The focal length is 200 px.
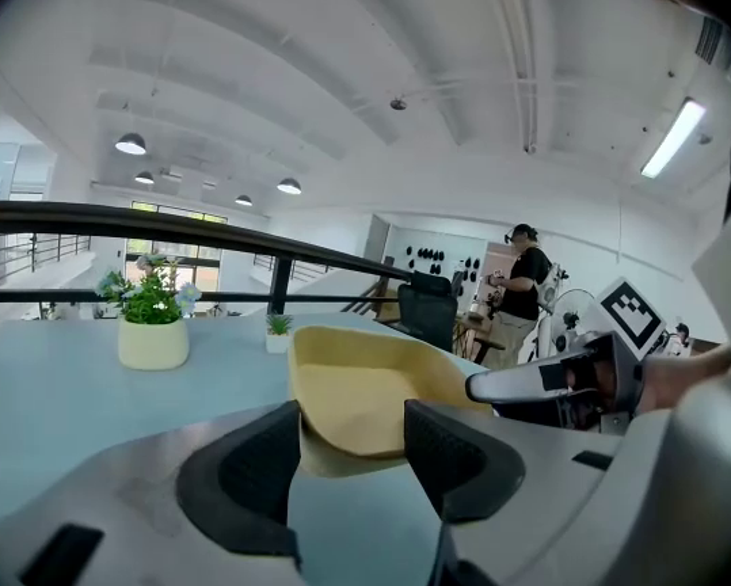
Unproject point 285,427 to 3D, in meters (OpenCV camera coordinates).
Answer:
(-0.032, 0.056, 0.071)

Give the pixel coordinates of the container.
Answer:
[362,392]

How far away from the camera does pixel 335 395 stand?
0.13 m

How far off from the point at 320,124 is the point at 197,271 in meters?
5.53

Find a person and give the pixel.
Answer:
(518, 297)

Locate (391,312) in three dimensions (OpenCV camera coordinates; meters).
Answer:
(0.538, 0.407, 4.230)

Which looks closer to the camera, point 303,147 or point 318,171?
point 303,147

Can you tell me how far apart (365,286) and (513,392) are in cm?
354.6

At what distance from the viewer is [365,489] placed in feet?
0.55

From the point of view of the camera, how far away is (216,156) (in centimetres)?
405.3

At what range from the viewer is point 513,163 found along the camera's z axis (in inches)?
102.63

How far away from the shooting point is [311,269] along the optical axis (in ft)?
18.34

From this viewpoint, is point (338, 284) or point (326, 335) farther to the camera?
point (338, 284)

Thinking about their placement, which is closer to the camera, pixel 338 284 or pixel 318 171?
pixel 338 284

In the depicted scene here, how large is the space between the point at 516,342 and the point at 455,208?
7.927 ft

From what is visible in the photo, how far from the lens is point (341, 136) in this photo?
3699 millimetres

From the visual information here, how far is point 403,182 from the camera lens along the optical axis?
12.292 feet

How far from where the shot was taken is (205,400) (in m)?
0.22

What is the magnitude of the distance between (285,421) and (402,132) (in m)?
4.66
